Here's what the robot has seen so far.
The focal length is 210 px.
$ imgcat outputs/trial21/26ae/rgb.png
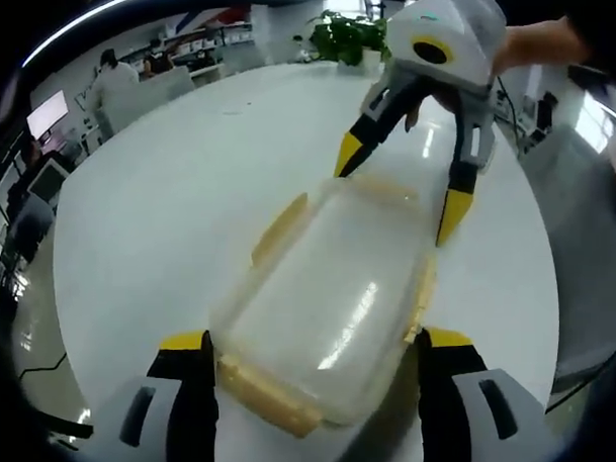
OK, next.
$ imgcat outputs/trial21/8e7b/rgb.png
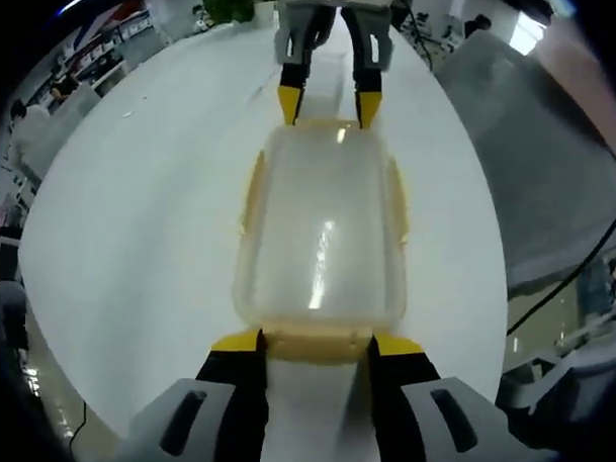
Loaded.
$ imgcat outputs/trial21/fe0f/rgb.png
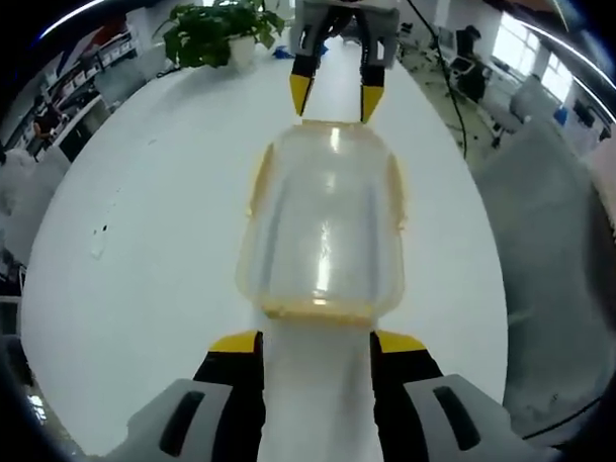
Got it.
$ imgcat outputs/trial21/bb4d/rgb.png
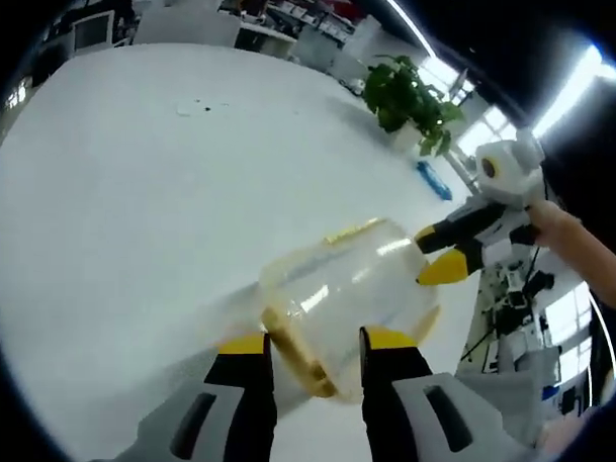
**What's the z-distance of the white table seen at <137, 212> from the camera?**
Roughly 15.7 centimeters

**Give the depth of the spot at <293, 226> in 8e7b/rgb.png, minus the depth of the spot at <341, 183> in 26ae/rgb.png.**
-5.2 centimeters

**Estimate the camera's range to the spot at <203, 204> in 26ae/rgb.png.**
Roughly 19.8 centimeters

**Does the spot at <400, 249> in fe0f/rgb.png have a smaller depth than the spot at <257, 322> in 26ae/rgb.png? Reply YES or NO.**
NO

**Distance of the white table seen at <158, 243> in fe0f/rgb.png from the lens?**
Roughly 22.1 centimeters

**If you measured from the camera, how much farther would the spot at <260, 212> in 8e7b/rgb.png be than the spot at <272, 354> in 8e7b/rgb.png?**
Roughly 4.8 centimeters

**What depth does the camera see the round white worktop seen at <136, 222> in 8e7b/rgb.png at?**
Roughly 16.3 centimeters

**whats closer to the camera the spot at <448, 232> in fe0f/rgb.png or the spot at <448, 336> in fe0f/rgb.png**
The spot at <448, 336> in fe0f/rgb.png

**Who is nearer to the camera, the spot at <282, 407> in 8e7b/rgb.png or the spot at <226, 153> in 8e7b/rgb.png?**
The spot at <282, 407> in 8e7b/rgb.png

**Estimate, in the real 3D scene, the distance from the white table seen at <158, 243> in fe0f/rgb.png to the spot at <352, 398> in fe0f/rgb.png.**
Roughly 27.3 centimeters

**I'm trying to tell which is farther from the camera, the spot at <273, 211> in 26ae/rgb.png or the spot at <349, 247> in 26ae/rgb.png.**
The spot at <273, 211> in 26ae/rgb.png

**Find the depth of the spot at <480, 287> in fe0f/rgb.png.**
Roughly 18.4 centimeters

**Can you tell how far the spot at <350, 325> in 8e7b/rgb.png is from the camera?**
Roughly 12.0 centimeters

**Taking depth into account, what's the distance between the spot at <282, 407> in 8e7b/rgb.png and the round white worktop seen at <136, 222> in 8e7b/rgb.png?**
Roughly 20.6 centimeters

